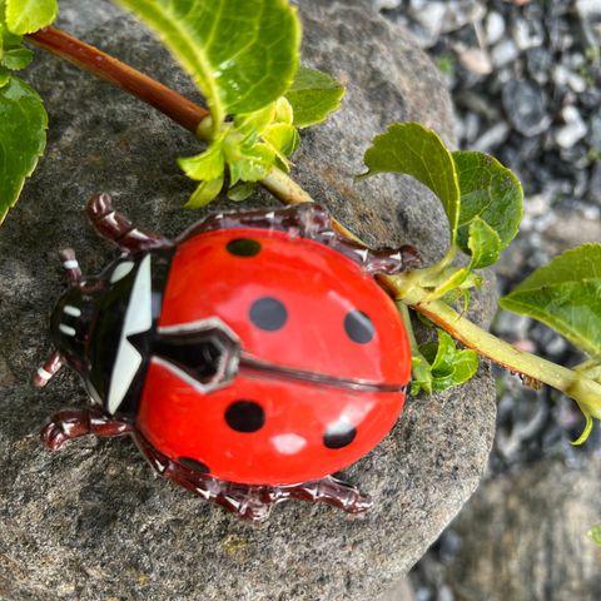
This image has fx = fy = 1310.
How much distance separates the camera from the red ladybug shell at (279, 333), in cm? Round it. around 29 cm
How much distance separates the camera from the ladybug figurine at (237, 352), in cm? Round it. around 28 cm
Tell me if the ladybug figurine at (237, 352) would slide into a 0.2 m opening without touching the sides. yes
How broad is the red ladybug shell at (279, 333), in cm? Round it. around 6 cm
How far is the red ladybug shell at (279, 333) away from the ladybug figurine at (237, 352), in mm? around 11 mm
